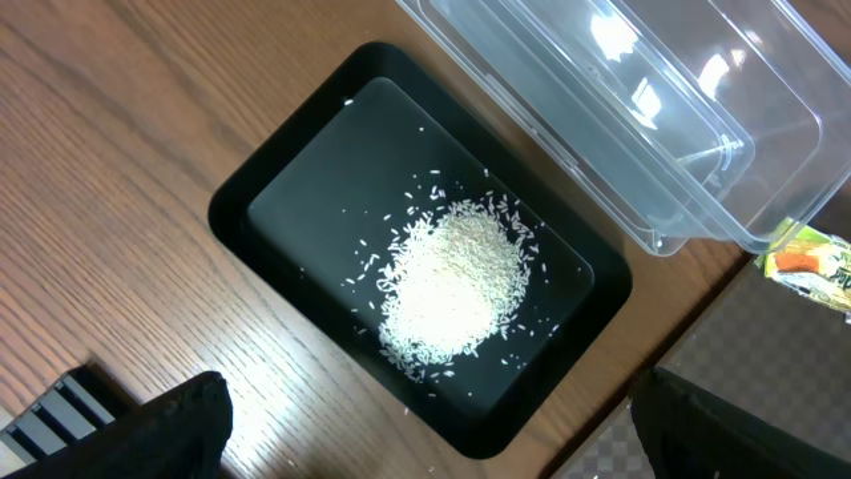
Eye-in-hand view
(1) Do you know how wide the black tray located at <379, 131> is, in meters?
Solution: 0.203
